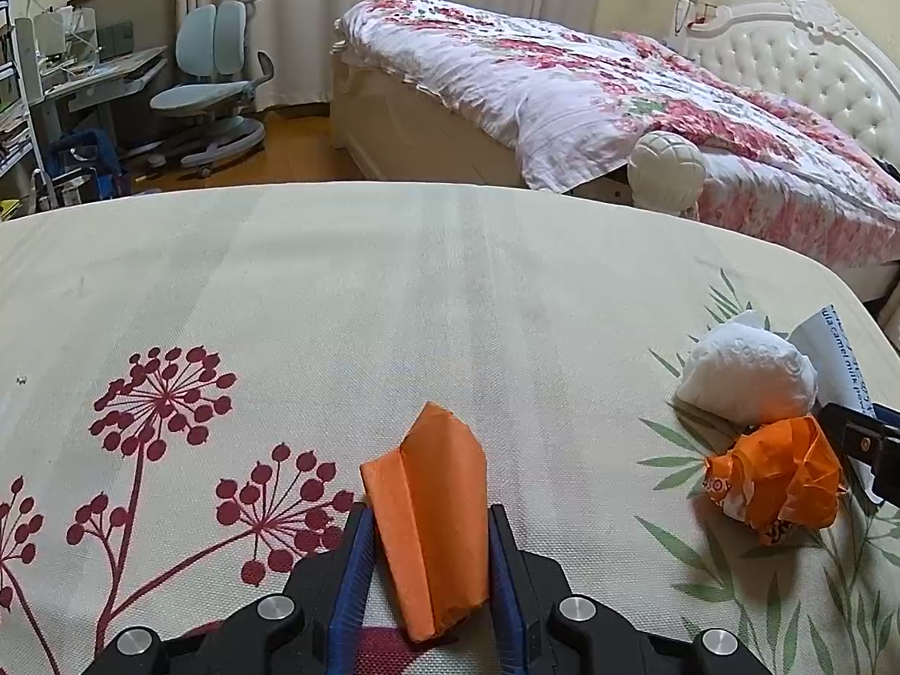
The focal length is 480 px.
Any idea how far the wrapper @ (778,484) is from the folded orange paper @ (429,492)? In millimetres, please. No need to be exact. Spell it out.

ninety-six millimetres

Any idea how far the tissue ball @ (748,377) is from the floral tablecloth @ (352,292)? In millimetres, please. No need to be exact. Spell it out.

one hundred fifty-seven millimetres

How broad is the folded orange paper? In millimetres, please. No need to be exact. Spell it out.

twenty-seven millimetres

